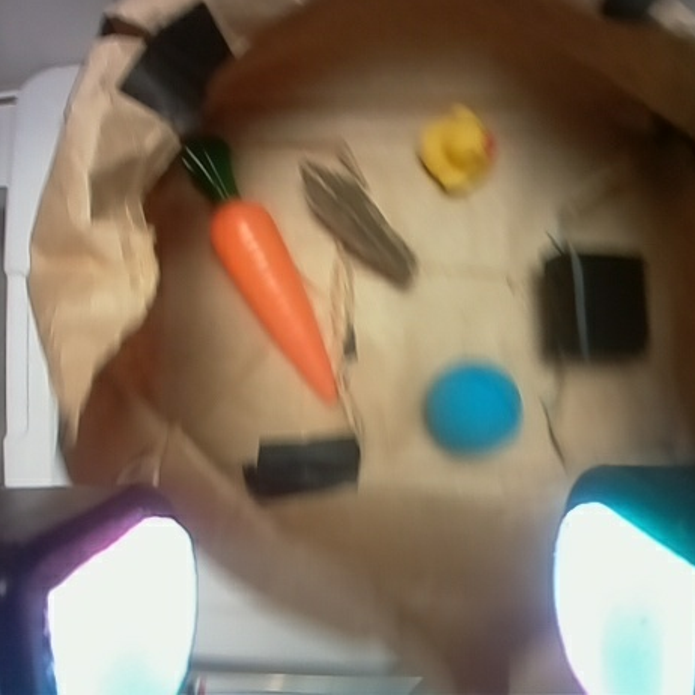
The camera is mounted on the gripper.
**Turning the image 90 degrees counterclockwise, in which half would the duck land, bottom or top?**
top

**Turned a quarter turn counterclockwise, would the duck sit above the carrot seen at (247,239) in the picture?**
yes

